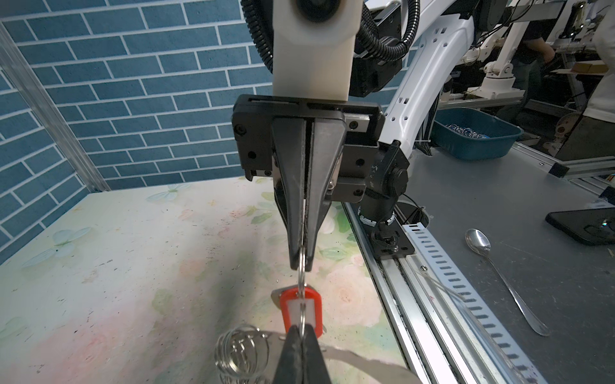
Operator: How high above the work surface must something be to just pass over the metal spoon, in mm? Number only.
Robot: 16
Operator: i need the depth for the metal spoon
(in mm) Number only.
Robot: 363
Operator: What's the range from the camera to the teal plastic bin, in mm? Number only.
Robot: 618
